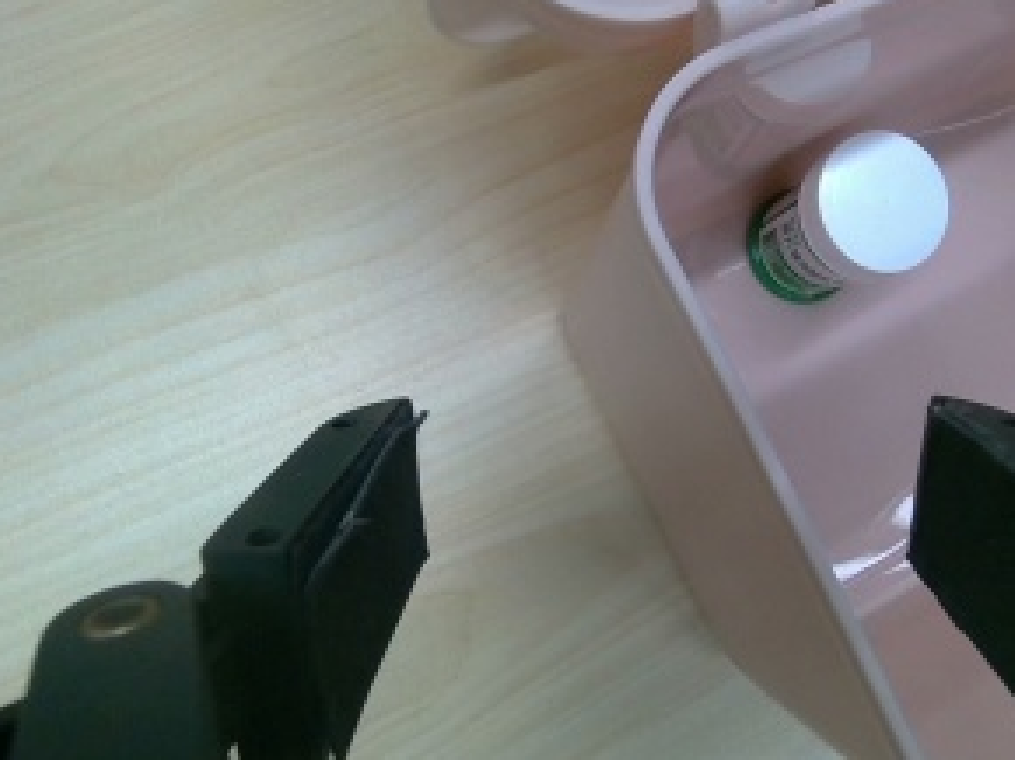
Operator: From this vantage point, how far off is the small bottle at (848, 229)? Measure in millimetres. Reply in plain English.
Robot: In this image, the depth of the small bottle at (848, 229) is roughly 206 millimetres.
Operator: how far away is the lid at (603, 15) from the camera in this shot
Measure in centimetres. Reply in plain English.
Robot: Relative to the camera, the lid at (603, 15) sits at a depth of 12.9 centimetres.
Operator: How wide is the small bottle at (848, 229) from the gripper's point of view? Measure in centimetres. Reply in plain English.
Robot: The small bottle at (848, 229) is approximately 3.4 centimetres in width.
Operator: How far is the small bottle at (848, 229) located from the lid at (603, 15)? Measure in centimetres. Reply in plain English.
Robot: The small bottle at (848, 229) and the lid at (603, 15) sit about 10.4 centimetres from each other.
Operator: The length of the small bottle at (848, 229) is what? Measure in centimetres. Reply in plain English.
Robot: The physical length of the small bottle at (848, 229) comes to roughly 6.1 centimetres.
